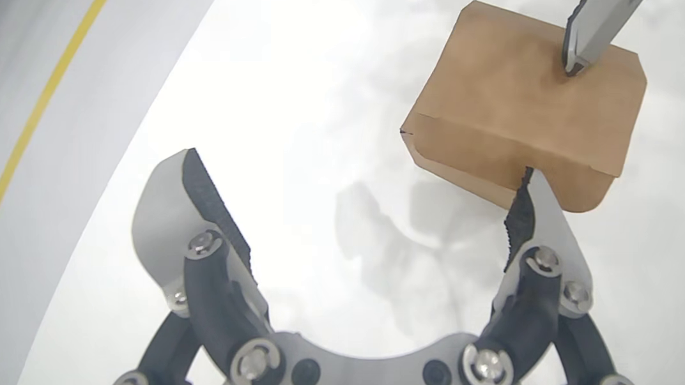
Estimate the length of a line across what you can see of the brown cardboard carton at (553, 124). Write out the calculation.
Physical size ≈ 8.7 cm
Edges: (427, 81), (627, 150)
Size in the image = √((627 - 427)² + (150 - 81)²) = 212 px
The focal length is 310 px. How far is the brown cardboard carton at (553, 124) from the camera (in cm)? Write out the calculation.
Depth = focal length × physical size / size in the image = 310 × 8.7 / 212 = 12.7 cm
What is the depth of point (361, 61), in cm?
25.9
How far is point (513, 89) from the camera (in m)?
0.127
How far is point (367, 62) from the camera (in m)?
0.258
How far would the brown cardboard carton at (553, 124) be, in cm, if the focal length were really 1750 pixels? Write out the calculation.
Depth = focal length × physical size / size in the image = 1750 × 8.7 / 212 = 71.8 cm
